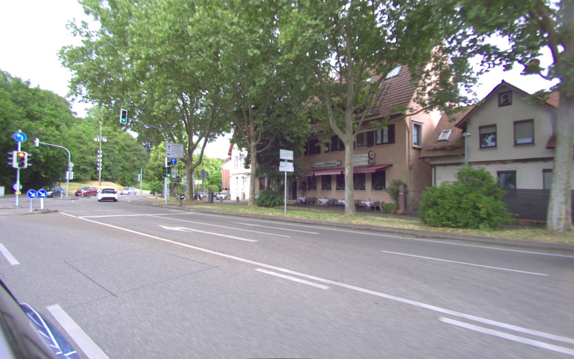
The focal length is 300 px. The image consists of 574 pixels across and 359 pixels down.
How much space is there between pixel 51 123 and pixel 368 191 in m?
51.5

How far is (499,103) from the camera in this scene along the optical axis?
653 inches

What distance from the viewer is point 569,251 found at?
7926 millimetres

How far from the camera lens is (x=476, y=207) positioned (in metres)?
11.0

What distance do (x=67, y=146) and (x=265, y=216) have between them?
45.9 m

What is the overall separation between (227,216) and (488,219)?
1255cm

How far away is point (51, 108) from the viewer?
5002 cm

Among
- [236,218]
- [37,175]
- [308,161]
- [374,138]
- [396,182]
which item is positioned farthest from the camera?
[37,175]

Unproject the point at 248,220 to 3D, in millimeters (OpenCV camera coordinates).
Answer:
(-1718, 2038, 15059)

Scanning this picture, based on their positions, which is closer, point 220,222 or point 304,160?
point 220,222

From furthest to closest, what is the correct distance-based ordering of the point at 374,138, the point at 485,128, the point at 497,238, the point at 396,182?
1. the point at 374,138
2. the point at 396,182
3. the point at 485,128
4. the point at 497,238

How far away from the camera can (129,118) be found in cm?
2803

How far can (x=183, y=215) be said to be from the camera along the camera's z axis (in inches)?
668

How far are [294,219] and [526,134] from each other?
42.6ft

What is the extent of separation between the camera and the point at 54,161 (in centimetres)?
5336

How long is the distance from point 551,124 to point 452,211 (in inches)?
351

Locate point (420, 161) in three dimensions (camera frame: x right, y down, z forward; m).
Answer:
(9.78, -1.14, 21.12)

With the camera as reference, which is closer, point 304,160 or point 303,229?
point 303,229

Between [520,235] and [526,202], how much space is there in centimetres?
669

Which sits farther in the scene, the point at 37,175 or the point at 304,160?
the point at 37,175

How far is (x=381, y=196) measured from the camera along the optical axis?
2146 cm

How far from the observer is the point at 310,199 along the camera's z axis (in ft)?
83.7

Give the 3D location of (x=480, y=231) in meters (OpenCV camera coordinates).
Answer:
(7.06, 1.82, 10.63)
